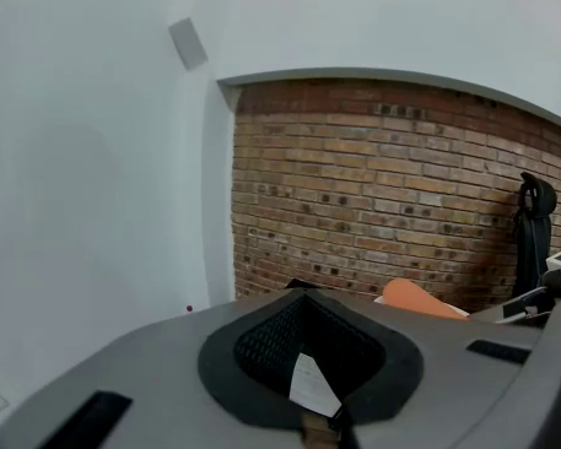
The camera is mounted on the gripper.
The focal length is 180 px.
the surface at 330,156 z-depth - 73.6cm
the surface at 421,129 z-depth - 56.0cm
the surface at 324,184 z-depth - 77.9cm
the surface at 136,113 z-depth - 55.4cm
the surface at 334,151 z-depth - 72.4cm
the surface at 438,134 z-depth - 53.6cm
